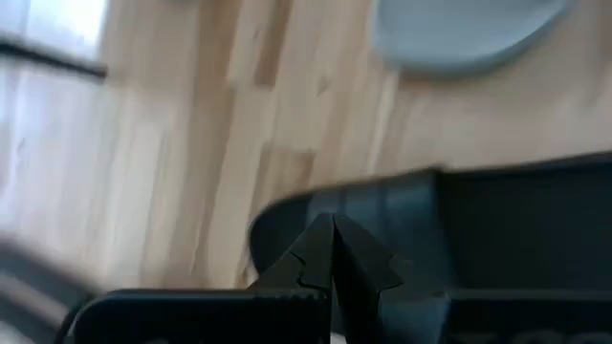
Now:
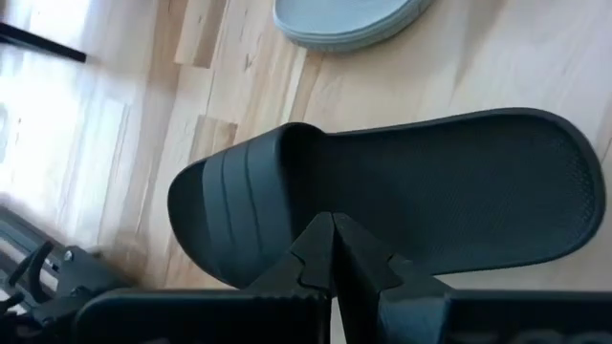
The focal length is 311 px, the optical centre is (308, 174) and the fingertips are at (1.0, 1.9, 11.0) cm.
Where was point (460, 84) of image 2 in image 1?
[589, 115]
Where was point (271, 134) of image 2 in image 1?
[410, 178]
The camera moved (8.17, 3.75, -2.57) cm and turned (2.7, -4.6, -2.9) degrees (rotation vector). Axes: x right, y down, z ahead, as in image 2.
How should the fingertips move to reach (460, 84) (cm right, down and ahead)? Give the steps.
Same point in image 1: (589, 115)
Lens distortion: small
With the camera's turn undone = (589, 115) rotated by (-2.7, 4.6, 2.9) degrees = (638, 142)
Disparity in x = 638 - 460 = 178 px
Pixels from centre = 638 - 308 = 330 px
Depth = (focal length * move right - pixels from centre * move ahead) / disparity = (311 * 8.17 - 330 * (-2.57)) / 178 = (2540.87 - (-848.1)) / 178 = 3388.97 / 178 = 19.0 cm
Right of the camera ~ 9.4 cm
Down from the camera ~ -5.6 cm
Offset = (right, down, depth) - fingertips = (9.4, -5.6, 19.0) - (1.0, 1.9, 11.0) = (8.4, -7.5, 8.0) cm
Between the fingers? no
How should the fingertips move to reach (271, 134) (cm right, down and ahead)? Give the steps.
Same point in image 1: (410, 178)
Lens distortion: small
With the camera's turn undone = (410, 178) rotated by (-2.7, 4.6, 2.9) degrees = (438, 199)
Disparity in x = 438 - 271 = 167 px
Pixels from centre = 438 - 308 = 130 px
Depth = (focal length * move right - pixels from centre * move ahead) / disparity = (311 * 8.17 - 130 * (-2.57)) / 167 = (2540.87 - (-334.1)) / 167 = 2874.97 / 167 = 17.2 cm
Right of the camera = (x - centre x) * depth / focal length = (271 - 308) * 17.2 / 311 = -2.0 cm
Down from the camera = (y - centre y) * depth / focal length = (134 - 174) * 17.2 / 311 = -2.2 cm
Offset = (right, down, depth) - fingertips = (-2.0, -2.2, 17.2) - (1.0, 1.9, 11.0) = (-3.0, -4.1, 6.2) cm
Between the fingers? no
